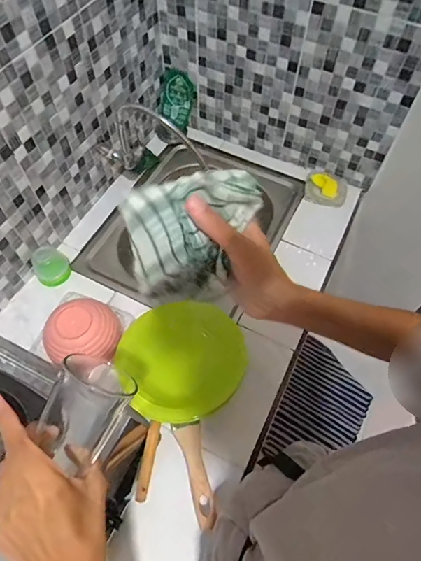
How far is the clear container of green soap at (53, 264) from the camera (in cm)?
84.8
